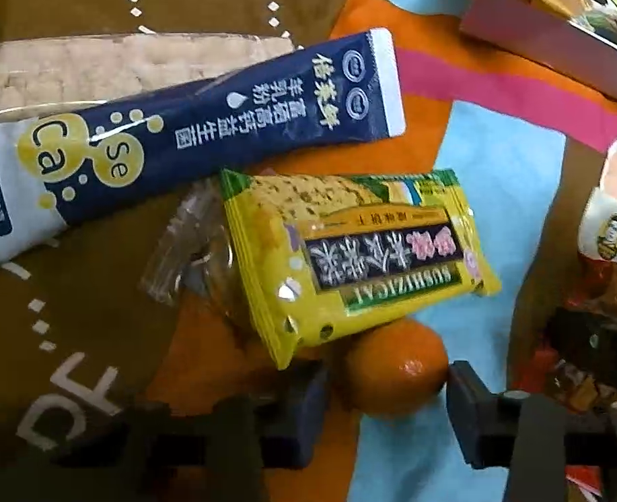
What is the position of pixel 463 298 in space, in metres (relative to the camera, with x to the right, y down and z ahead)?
(0.063, 0.020, 0.196)

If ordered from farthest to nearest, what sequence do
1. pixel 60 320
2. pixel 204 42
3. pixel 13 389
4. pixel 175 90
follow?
pixel 204 42, pixel 175 90, pixel 60 320, pixel 13 389

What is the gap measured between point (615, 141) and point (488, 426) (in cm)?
21.3

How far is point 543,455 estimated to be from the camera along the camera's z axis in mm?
72

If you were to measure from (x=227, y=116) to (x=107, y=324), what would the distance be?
74 mm

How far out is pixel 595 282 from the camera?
0.21 m

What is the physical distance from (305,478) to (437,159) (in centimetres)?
14.0

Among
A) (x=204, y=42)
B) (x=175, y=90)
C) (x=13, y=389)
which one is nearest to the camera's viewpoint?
(x=13, y=389)

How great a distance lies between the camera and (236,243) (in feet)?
0.46

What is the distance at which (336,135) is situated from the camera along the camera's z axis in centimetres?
18.8

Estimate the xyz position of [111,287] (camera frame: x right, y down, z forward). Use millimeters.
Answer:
(-59, 11, 141)

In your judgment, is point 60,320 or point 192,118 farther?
point 192,118

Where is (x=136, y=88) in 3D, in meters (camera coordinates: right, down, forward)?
(-0.060, -0.054, 0.157)

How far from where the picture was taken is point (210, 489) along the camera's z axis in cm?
7.0

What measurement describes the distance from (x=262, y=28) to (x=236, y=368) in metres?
0.17

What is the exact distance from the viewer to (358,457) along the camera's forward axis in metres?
0.15

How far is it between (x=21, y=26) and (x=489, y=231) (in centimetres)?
22.3

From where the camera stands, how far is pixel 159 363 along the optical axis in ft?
0.43

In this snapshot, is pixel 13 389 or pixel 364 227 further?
pixel 364 227

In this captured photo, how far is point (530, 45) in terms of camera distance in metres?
0.24

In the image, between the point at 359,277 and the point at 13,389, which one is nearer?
the point at 13,389

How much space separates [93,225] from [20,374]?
56 mm

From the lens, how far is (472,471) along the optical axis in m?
0.15
